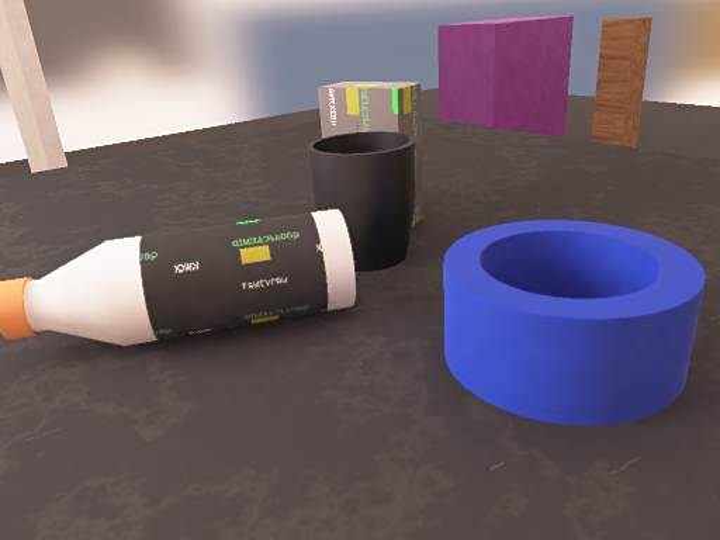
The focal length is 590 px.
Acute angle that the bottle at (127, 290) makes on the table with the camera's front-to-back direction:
78°
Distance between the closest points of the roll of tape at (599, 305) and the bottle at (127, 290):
0.050m
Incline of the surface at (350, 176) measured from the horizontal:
89°
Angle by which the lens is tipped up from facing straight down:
66°
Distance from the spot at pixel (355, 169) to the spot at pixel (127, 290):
0.144m
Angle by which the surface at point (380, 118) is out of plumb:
0°
